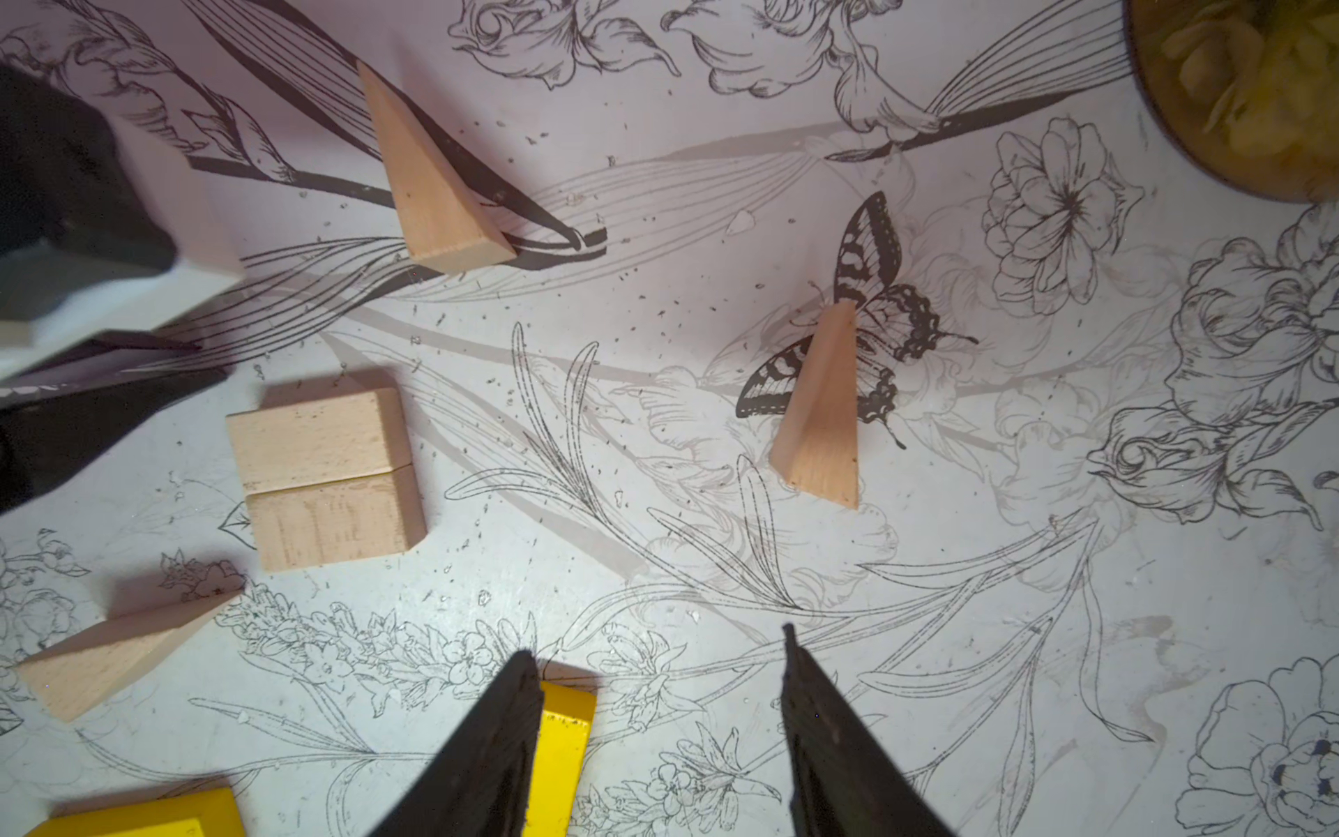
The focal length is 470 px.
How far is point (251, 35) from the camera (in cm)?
17.5
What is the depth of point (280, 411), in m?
0.17
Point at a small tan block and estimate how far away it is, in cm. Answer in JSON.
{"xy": [351, 518], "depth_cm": 17.8}
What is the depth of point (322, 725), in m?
0.20
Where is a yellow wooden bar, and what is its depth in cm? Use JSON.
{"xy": [569, 707], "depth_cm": 18.9}
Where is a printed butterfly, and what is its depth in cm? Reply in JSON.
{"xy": [899, 333], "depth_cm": 18.0}
